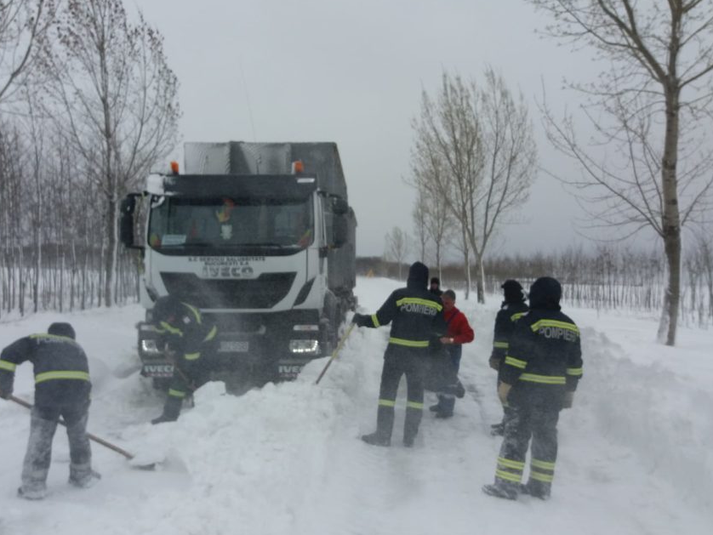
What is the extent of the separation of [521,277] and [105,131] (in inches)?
1083

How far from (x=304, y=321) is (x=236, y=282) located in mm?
1075

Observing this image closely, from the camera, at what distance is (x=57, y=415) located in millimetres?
4679

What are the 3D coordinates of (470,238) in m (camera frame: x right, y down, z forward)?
(4.57, -1.17, 24.89)

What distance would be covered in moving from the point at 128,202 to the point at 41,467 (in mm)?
4680

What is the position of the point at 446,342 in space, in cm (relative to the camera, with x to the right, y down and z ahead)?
(105, 88, 721)

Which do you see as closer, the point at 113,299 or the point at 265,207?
the point at 265,207

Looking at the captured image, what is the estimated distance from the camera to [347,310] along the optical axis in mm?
14678

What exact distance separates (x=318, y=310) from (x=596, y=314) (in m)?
14.3

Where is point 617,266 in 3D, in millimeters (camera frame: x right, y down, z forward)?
(12352, -43, 29604)

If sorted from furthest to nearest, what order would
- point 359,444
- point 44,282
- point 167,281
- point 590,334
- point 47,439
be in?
point 44,282 → point 590,334 → point 167,281 → point 359,444 → point 47,439

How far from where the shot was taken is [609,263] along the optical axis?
2825cm

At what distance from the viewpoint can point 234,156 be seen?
32.6 ft

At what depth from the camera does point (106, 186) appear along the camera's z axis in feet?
64.4

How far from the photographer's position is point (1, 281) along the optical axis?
20274mm

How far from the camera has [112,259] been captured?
1905cm

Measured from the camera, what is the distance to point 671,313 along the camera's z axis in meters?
10.8

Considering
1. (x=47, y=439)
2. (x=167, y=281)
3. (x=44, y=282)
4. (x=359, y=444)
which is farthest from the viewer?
(x=44, y=282)

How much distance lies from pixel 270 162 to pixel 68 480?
641cm

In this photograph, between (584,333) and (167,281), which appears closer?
(167,281)

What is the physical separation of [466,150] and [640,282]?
11.6 metres

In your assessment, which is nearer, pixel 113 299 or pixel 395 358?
pixel 395 358

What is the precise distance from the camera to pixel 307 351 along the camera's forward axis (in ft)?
27.6
